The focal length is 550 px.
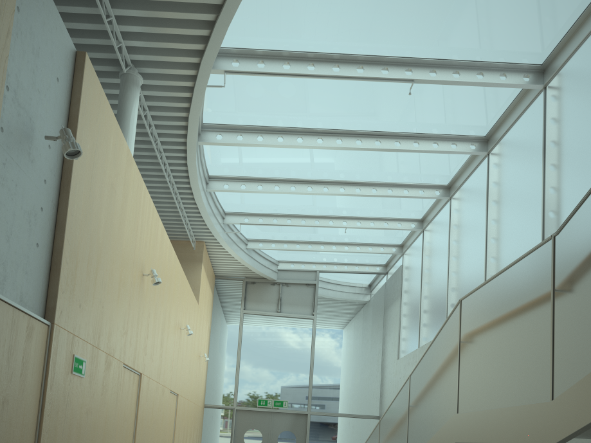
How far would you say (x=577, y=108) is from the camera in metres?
6.60

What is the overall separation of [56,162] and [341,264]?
1181 centimetres

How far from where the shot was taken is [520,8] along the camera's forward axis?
6.65 metres

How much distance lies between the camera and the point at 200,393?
12.8 m

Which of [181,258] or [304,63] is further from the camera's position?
[181,258]

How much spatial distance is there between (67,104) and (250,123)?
14.9 ft

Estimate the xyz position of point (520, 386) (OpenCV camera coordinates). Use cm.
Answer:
(146, 103, 338)

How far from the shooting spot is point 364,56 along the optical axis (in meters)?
7.36

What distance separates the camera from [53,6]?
4188mm

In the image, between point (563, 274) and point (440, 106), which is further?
point (440, 106)

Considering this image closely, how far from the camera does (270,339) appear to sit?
14.5m

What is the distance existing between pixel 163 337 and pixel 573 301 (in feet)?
19.9

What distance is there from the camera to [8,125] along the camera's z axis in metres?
3.44

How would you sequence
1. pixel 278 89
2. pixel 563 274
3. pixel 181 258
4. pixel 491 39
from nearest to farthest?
pixel 563 274 < pixel 491 39 < pixel 278 89 < pixel 181 258

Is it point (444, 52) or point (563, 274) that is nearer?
point (563, 274)

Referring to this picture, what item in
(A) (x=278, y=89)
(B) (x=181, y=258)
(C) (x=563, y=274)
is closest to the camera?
(C) (x=563, y=274)

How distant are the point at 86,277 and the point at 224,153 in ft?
17.6

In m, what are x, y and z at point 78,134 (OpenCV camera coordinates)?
(-1.60, -0.60, 4.40)

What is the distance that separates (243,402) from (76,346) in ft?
33.7

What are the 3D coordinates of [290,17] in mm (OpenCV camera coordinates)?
(-41, -2115, 6787)

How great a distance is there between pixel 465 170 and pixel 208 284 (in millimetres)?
6595

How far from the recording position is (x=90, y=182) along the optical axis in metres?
4.68

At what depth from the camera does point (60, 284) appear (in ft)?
13.0
